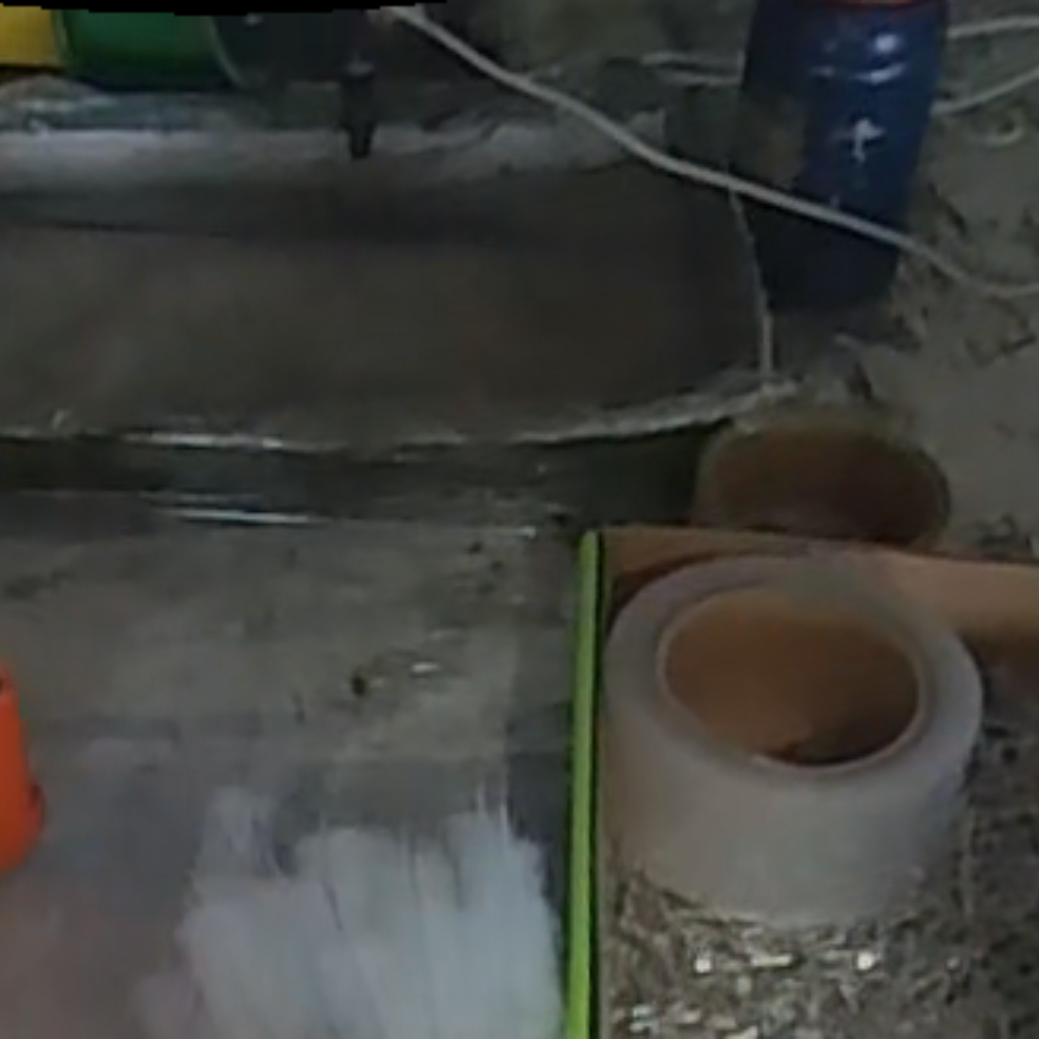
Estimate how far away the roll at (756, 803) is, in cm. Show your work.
Opposite edges: (600, 724), (981, 724)
Actual span ≈ 11.8 cm
Span in pixels = 981 − 600 = 381 px
Focal length ≈ 1840 px
Depth = focal length × actual span / span in pixels = 1840 × 11.8 / 381 = 57.0 cm
